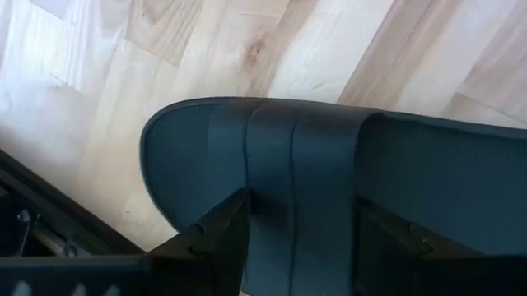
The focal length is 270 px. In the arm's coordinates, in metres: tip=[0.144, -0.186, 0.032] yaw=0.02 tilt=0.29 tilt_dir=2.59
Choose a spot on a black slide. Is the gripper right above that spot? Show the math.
Black slide: pixel (329, 173)
Where the gripper would land: (290, 197)
Gap right in the image ~ 0.015 m
Gap up in the image ~ 0.014 m
Image right, in the arm's axes = (cos(yaw), sin(yaw)) = (cos(0.02), sin(0.02)) = (1.000, 0.020)
Image up, in the arm's axes = (-sin(yaw), cos(yaw)) = (-0.020, 1.000)
Move = gap right * image right + gap up * image up = 0.015 * (1.000, 0.020) + 0.014 * (-0.020, 1.000) = (0.015, 0.014) m
Goal = tip + move = (0.144, -0.186) + (0.015, 0.014) = (0.159, -0.172) m
Distance to move = sqrt(0.015**2 + 0.014**2) = 0.021 m
Lined up (within 0.02 m)? 0.021 >= 0.02, so no
